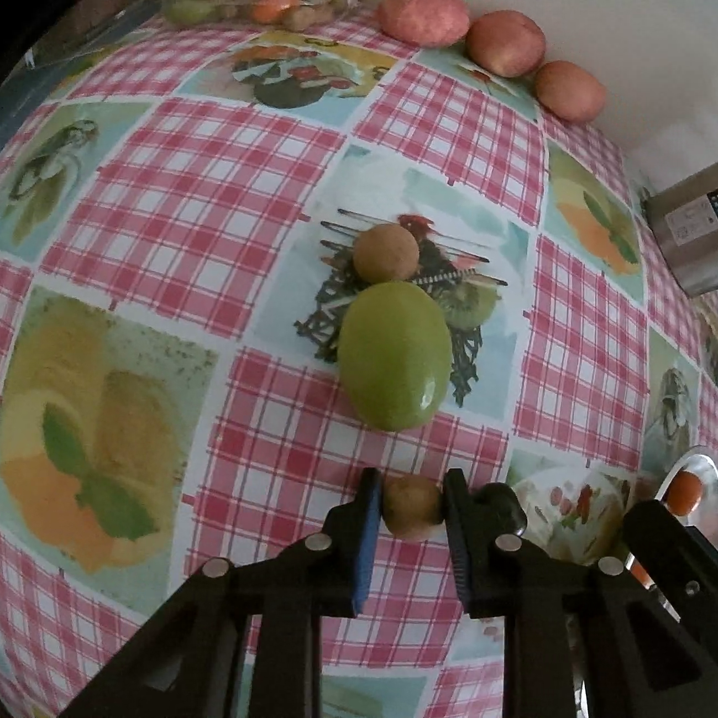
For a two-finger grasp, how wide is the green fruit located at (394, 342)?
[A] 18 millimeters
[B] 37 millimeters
B

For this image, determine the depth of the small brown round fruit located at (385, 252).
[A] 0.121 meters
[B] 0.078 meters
A

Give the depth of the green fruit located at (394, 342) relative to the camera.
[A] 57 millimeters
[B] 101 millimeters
B

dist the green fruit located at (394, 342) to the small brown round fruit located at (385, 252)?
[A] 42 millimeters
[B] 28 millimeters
A

